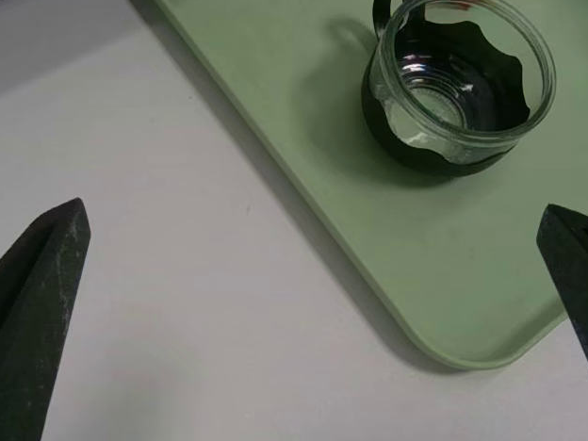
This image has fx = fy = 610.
Looking through the camera, the spot at (449,181) is about 0.290 m away.
From where the picture was taken, the spot at (211,270) is about 0.254 m away.
From where the picture was taken, the spot at (242,258) is about 0.259 m away.
From the viewpoint of this photo, the spot at (449,233) is 0.280 m away.
